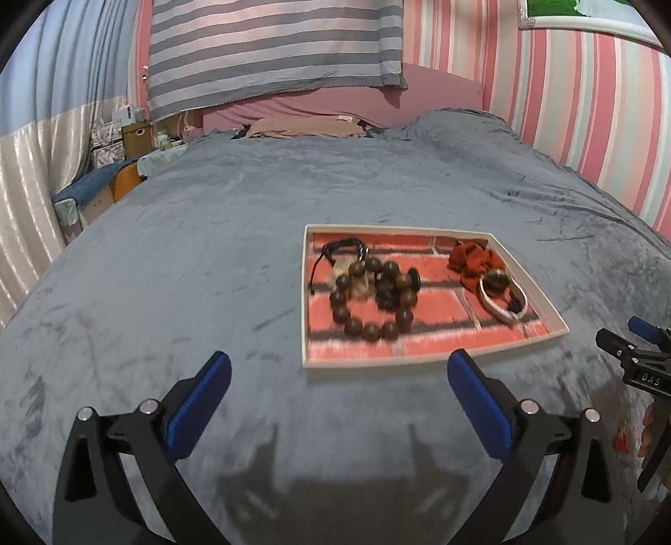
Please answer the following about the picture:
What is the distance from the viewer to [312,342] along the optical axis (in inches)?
10.37

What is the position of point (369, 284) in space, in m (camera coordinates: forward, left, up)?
(0.305, -0.039, -0.014)

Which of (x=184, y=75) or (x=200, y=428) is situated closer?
(x=200, y=428)

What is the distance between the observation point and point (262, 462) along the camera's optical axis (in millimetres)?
161

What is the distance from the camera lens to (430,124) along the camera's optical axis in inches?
51.22

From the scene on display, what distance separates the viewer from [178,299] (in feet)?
0.98

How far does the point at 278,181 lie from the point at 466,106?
5.530 feet

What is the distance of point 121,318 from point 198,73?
5.740 ft

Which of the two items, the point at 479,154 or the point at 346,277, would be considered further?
the point at 479,154

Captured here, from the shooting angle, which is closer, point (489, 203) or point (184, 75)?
point (489, 203)

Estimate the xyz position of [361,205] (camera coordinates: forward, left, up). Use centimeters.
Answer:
(54.6, -5.5, 14.1)

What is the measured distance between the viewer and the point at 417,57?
1368mm

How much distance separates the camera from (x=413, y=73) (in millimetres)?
1380

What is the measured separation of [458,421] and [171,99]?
207.2 centimetres

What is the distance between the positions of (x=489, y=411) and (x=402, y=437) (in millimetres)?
147

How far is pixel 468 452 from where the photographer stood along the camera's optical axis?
165 mm

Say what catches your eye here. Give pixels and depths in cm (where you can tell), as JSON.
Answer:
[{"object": "tray", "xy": [432, 356], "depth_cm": 21.5}, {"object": "bed", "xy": [187, 259], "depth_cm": 37.1}, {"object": "bead bracelet", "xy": [372, 299]}]

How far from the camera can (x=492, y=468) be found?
14.8 cm
